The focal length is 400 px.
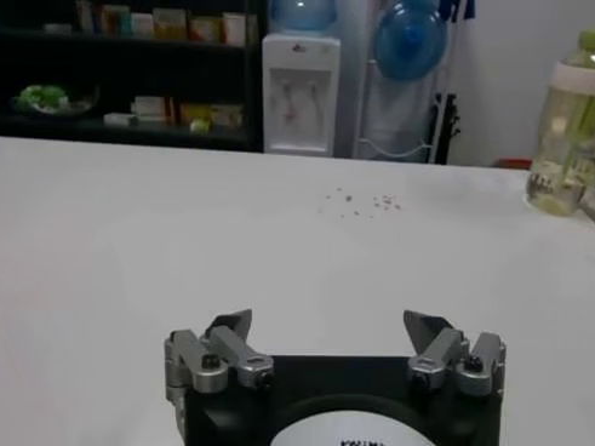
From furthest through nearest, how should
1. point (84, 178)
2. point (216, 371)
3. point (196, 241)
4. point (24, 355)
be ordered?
1. point (84, 178)
2. point (196, 241)
3. point (24, 355)
4. point (216, 371)

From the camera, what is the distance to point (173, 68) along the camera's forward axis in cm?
191.4

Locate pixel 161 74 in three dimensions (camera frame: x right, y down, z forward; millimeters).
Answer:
(-645, -706, 1932)

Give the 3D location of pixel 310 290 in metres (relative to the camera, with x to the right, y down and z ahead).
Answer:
(0.013, 0.066, 0.393)

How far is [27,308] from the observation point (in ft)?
1.19

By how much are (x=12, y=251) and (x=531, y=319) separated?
53.3cm

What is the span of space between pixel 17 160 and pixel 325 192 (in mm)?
496

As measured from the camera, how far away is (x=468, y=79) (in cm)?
179.0

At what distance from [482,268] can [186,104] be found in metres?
1.78

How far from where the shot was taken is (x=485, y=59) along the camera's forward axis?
1.75 meters

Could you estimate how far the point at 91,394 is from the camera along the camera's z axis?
289 millimetres

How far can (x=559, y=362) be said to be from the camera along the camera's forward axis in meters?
0.32

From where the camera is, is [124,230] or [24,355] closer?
[24,355]

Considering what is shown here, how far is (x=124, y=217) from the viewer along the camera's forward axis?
504 mm

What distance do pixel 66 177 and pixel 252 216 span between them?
0.998 ft

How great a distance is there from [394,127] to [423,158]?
282mm

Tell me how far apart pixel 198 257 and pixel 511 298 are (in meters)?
0.33

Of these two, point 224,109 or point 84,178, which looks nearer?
point 84,178

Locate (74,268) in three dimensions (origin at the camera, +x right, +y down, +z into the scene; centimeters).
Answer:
(-22.8, 4.7, 41.4)

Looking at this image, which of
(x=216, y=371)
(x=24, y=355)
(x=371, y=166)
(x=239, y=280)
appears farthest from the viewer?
(x=371, y=166)

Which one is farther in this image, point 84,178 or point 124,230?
point 84,178

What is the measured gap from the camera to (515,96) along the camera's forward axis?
5.906 feet

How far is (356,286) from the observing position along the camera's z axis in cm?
39.9
